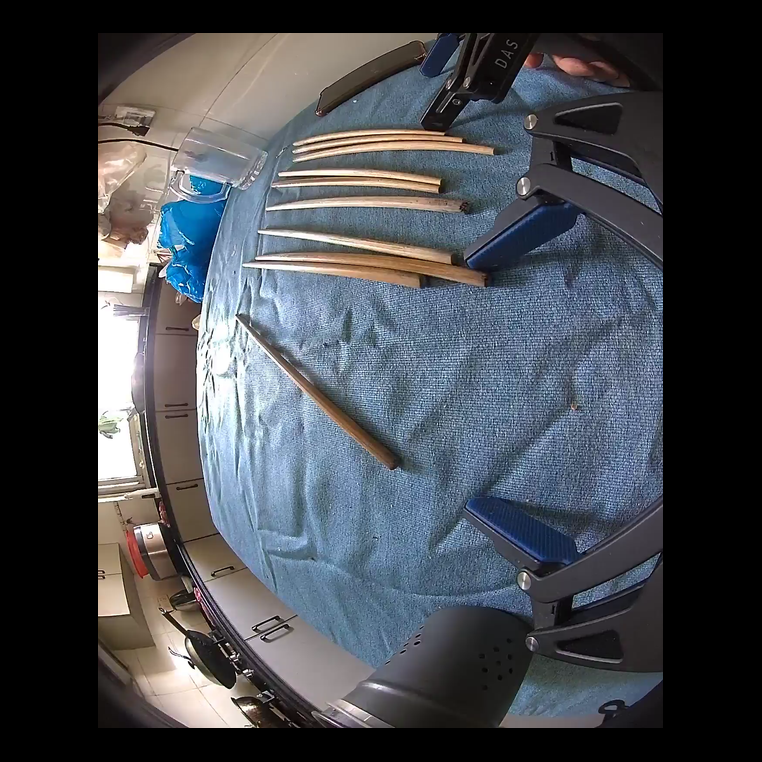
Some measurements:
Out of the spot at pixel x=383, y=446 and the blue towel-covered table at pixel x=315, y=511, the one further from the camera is the blue towel-covered table at pixel x=315, y=511.
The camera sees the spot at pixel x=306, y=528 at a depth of 187 millimetres.
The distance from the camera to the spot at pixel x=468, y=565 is 110 millimetres.
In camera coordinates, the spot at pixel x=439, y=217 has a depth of 122 millimetres.
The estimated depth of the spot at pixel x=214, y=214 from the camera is 428 millimetres.
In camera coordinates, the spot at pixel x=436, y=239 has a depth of 123 millimetres.
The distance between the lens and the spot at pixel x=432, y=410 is 126 millimetres.
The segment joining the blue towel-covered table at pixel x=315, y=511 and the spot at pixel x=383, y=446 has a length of 89 millimetres.
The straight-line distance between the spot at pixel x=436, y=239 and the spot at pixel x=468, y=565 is 170 millimetres.
